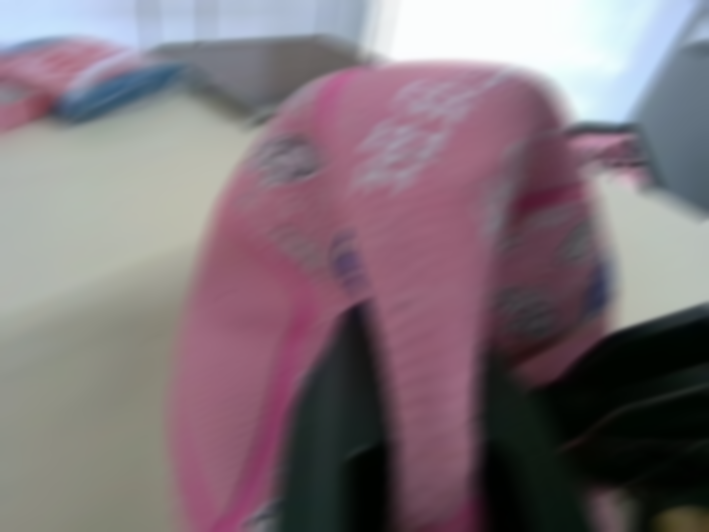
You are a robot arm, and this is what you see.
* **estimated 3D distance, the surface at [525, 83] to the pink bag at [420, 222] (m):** 0.046
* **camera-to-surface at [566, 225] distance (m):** 0.105
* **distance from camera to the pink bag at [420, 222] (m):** 0.061
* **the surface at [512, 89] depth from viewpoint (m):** 0.083
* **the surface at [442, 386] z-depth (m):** 0.058
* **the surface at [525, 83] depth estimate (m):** 0.086
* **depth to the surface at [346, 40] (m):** 0.755
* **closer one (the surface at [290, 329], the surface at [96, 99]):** surface at [290, 329]
